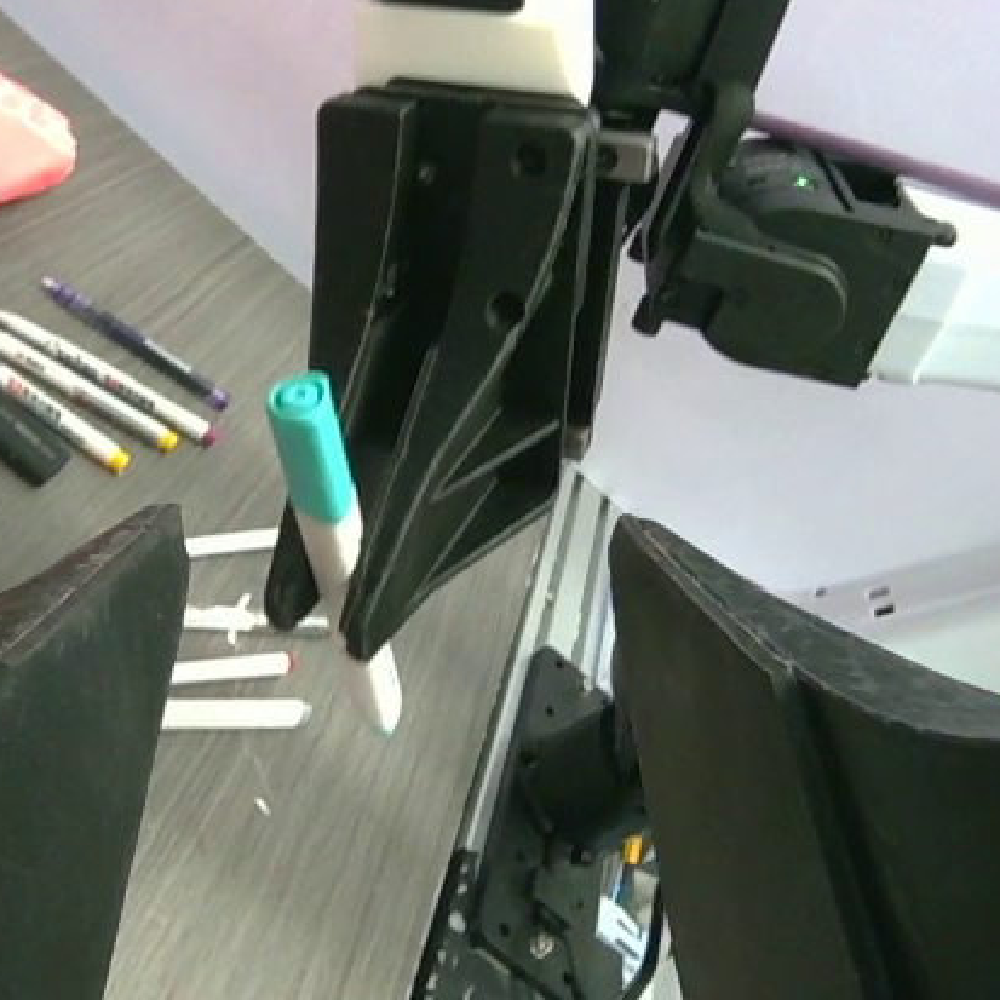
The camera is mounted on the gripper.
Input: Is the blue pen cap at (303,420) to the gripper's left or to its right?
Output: Left
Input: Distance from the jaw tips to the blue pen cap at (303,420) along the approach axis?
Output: ~1.0 inches
